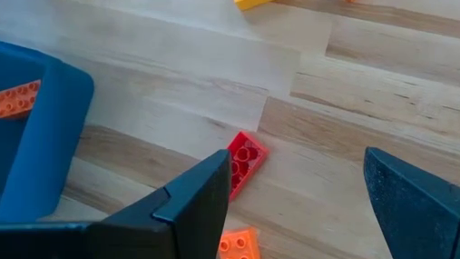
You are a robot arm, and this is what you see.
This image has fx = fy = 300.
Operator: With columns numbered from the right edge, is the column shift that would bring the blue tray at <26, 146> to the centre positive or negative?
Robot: negative
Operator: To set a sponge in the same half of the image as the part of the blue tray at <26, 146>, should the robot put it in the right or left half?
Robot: left
